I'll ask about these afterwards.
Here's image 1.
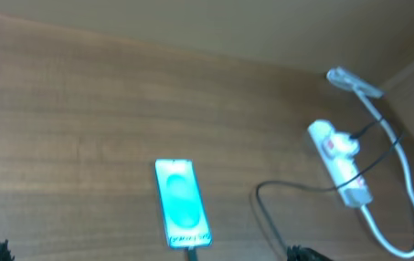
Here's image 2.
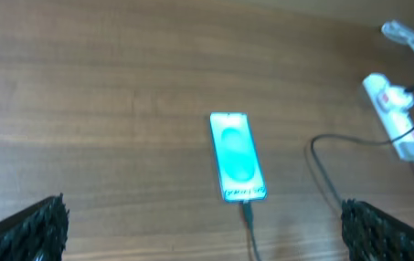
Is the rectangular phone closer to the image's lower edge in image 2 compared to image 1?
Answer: No
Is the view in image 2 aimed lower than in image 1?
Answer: Yes
